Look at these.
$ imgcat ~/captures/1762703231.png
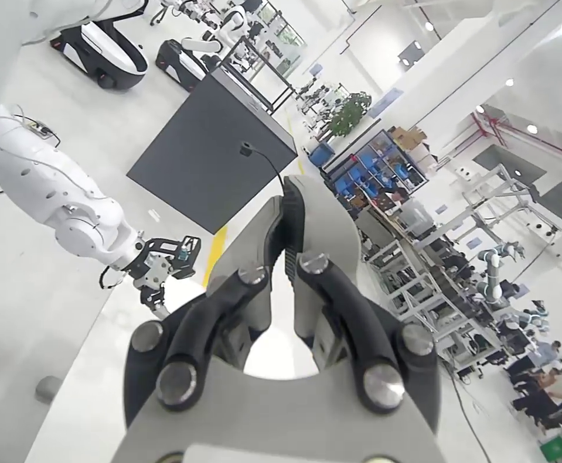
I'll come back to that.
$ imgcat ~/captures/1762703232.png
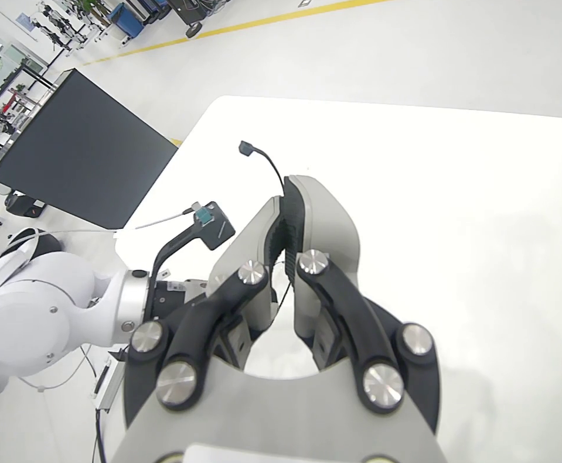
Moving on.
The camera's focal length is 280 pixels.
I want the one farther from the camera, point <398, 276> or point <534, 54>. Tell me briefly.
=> That would be point <534, 54>.
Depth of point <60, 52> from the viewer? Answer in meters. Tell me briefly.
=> Estimated at 5.31 m.
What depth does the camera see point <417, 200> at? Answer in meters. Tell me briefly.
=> 0.44 m from the camera.
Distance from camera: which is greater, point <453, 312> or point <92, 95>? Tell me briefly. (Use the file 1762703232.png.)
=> Point <92, 95>, it's more distant.
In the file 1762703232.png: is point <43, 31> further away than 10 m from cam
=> no
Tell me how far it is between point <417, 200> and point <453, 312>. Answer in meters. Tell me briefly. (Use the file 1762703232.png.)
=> roughly 0.17 m
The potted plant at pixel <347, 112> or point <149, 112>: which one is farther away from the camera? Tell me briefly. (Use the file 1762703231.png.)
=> Probably the potted plant at pixel <347, 112>.
